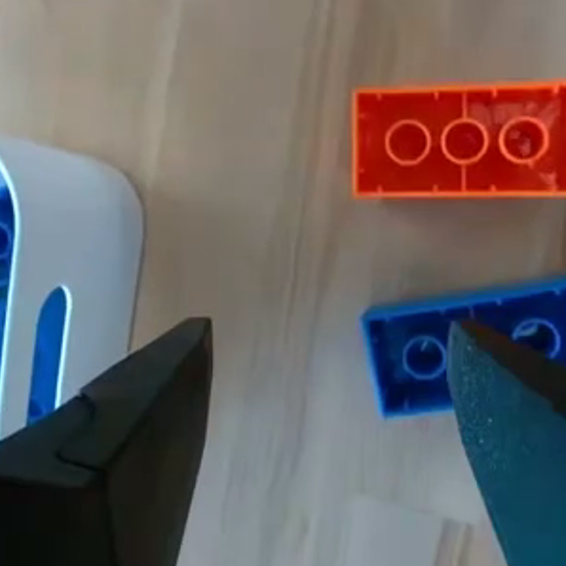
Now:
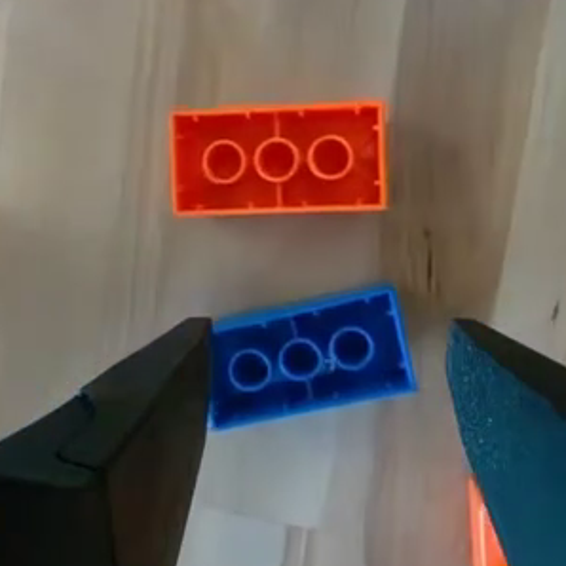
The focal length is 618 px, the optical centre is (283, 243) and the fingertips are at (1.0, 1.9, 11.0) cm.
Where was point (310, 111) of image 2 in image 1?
[504, 91]
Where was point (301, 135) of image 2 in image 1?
[492, 117]
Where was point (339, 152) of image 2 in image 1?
[533, 135]
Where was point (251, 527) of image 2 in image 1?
[407, 518]
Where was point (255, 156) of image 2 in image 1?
[441, 137]
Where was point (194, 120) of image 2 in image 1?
[378, 99]
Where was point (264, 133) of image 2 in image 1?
[453, 114]
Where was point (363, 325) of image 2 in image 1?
[550, 318]
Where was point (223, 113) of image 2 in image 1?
[409, 91]
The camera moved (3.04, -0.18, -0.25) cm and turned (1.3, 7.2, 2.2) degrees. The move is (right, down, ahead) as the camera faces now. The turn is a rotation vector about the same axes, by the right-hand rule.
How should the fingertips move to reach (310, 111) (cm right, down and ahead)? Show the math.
Same point in image 1: (504, 91)
Lens distortion: small
Without the rotation = (504, 91) rotated by (-1.3, -7.2, -2.2) degrees = (413, 104)
Disparity in x = 413 - 310 = 103 px
Pixels from centre = 413 - 283 = 130 px
Depth = (focal length × move right - pixels from centre × move ahead) / disparity = (618 × 3.04 - 130 × (-0.25)) / 103 = (1878.72 - (-32.5)) / 103 = 1911.22 / 103 = 18.6 cm
Right of the camera = (x - centre x) × depth / focal length = (310 - 283) × 18.6 / 618 = 0.8 cm
Down from the camera = (y - centre y) × depth / focal length = (111 - 243) × 18.6 / 618 = -4.0 cm
From the fingertips = (right, down, depth) - fingertips = (0.8, -4.0, 18.6) - (1.0, 1.9, 11.0) = (-0.2, -5.9, 7.6) cm
Would the fingertips close on that exact spot? no
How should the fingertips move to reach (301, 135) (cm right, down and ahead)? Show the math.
Same point in image 1: (492, 117)
Lens distortion: small
Without the rotation = (492, 117) rotated by (-1.3, -7.2, -2.2) degrees = (403, 129)
Disparity in x = 403 - 301 = 102 px
Pixels from centre = 403 - 283 = 120 px
Depth = (focal length × move right - pixels from centre × move ahead) / disparity = (618 × 3.04 - 120 × (-0.25)) / 102 = (1878.72 - (-30)) / 102 = 1908.72 / 102 = 18.7 cm
Right of the camera = (x - centre x) × depth / focal length = (301 - 283) × 18.7 / 618 = 0.5 cm
Down from the camera = (y - centre y) × depth / focal length = (135 - 243) × 18.7 / 618 = -3.3 cm
From the fingertips = (right, down, depth) - fingertips = (0.5, -3.3, 18.7) - (1.0, 1.9, 11.0) = (-0.5, -5.2, 7.7) cm
Would the fingertips close on that exact spot? no
